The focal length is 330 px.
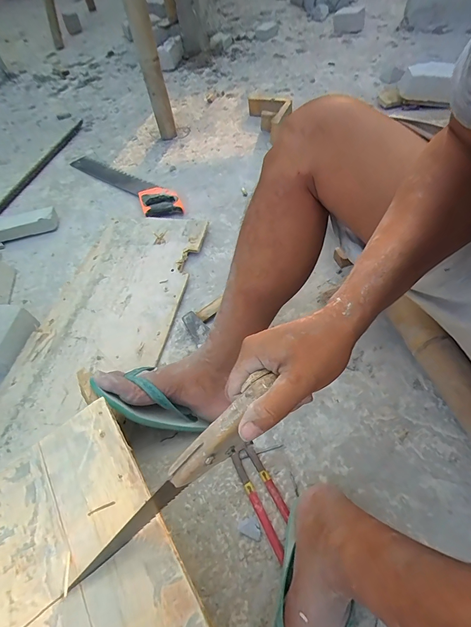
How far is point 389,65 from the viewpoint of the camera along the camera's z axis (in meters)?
1.29

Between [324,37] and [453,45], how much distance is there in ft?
1.81

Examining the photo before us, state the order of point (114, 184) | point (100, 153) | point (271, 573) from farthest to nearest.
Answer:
point (100, 153), point (114, 184), point (271, 573)

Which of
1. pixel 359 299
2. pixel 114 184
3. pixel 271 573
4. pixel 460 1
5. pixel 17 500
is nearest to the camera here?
pixel 359 299

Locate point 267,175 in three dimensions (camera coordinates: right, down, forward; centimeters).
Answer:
(4.6, -20.3, 48.1)

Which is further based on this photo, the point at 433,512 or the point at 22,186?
the point at 22,186

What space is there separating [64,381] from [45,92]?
1445mm

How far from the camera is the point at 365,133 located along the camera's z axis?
0.43 m

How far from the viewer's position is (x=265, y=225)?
473mm

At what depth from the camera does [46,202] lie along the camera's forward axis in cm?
103.9

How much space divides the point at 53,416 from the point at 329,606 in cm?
52.6

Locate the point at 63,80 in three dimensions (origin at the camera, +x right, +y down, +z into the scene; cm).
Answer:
(-78.8, -107.2, 150.7)

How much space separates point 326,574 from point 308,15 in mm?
2320

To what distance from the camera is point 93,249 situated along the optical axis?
2.870 feet

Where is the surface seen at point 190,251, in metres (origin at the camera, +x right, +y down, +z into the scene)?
(-0.114, -0.158, 0.833)

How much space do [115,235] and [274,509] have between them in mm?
748

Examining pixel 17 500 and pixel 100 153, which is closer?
pixel 17 500

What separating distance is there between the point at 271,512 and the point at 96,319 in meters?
0.53

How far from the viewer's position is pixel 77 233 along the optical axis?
93.4 cm

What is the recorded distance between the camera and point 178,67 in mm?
1501

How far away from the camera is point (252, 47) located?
5.161ft

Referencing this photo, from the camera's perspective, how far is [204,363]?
1.796 ft

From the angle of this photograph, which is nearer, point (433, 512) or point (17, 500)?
point (17, 500)
